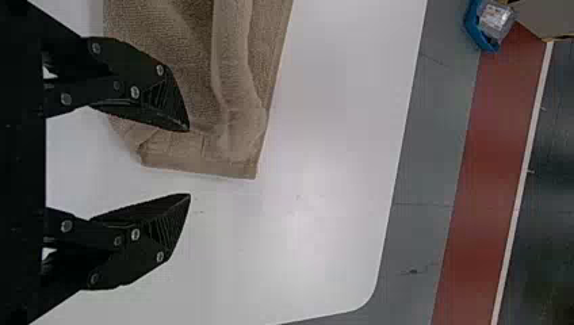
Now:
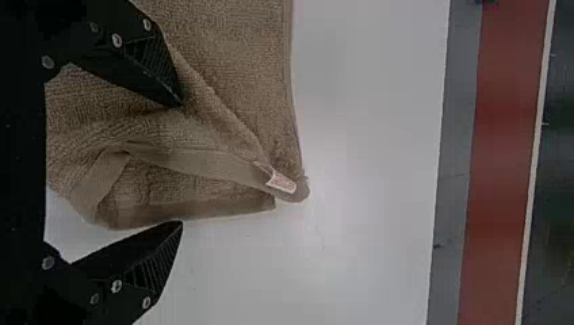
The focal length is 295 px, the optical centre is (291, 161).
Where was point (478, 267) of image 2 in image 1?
[452, 299]
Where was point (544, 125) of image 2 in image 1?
[530, 172]
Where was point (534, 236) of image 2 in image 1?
[510, 279]
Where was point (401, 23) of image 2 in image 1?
[380, 40]
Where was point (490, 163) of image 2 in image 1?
[474, 199]
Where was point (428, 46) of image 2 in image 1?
[400, 62]
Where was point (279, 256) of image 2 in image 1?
[263, 192]
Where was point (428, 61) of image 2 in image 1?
[398, 73]
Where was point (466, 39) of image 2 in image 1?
[463, 81]
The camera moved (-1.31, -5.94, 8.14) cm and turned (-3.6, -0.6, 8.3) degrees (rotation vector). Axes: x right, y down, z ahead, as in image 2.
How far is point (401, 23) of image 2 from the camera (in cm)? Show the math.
Match in image 1: (380, 40)
Lens distortion: small
With the camera's turn undone = (380, 40) rotated by (3.6, 0.6, -8.3) degrees = (366, 5)
Shift in x = 366 - 401 = -35 px
Pixels from centre = 366 - 291 = 75 px
Depth = (focal length · move right - pixels from centre · move ahead) / shift = (295 · (-1.31) - 75 · 8.14) / (-35) = (-386.45 - 610.5) / (-35) = -996.95 / (-35) = 28.5 cm
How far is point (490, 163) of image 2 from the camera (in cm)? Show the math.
Match in image 1: (474, 199)
Lens distortion: small
With the camera's turn undone = (474, 199) rotated by (3.6, 0.6, -8.3) degrees = (480, 153)
Shift in x = 480 - 490 = -10 px
Pixels from centre = 480 - 291 = 189 px
Depth = (focal length · move right - pixels from centre · move ahead) / shift = (295 · (-1.31) - 189 · 8.14) / (-10) = (-386.45 - 1538.46) / (-10) = -1924.91 / (-10) = 192.5 cm
